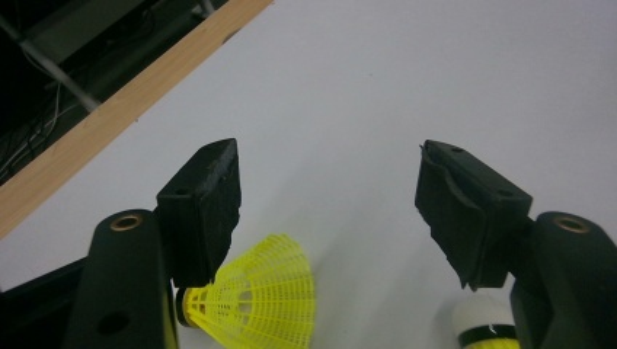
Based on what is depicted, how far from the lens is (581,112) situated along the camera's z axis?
0.672ft

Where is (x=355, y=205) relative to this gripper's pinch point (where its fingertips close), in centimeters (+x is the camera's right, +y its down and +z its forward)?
(2.1, 1.8, 9.3)

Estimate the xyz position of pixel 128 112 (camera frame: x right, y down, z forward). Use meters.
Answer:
(-0.193, -0.067, 0.337)

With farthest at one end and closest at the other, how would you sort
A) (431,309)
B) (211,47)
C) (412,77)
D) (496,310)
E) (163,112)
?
(211,47)
(163,112)
(412,77)
(431,309)
(496,310)

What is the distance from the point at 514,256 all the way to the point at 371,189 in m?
0.13

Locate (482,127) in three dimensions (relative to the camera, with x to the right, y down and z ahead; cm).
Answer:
(11.9, -3.3, 21.5)

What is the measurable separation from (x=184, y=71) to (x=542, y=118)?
34.1 centimetres

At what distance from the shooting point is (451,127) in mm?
221

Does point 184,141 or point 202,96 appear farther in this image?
point 202,96

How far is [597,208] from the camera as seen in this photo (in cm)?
17.2

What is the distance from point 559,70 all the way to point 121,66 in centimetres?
187.5

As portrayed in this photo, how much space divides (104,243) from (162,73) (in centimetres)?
35.3

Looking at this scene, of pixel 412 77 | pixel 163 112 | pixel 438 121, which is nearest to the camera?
pixel 438 121

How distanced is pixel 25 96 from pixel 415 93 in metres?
1.77

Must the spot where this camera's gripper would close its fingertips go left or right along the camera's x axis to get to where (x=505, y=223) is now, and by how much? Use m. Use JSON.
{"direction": "right", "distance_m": 0.036}

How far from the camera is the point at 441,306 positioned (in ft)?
0.54

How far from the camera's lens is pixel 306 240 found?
19.9 cm

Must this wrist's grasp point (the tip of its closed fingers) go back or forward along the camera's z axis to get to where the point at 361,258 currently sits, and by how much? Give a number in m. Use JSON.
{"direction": "forward", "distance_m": 0.074}

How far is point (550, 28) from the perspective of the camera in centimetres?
25.1

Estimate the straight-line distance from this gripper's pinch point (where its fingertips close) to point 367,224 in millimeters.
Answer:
93

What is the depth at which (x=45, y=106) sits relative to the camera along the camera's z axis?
1519 millimetres

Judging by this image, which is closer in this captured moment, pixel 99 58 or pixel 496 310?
pixel 496 310

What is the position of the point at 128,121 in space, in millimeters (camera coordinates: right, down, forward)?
(-187, -56, 327)

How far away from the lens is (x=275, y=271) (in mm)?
185

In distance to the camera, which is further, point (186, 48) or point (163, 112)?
point (186, 48)

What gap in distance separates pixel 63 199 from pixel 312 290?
0.23 meters

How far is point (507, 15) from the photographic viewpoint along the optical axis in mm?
270
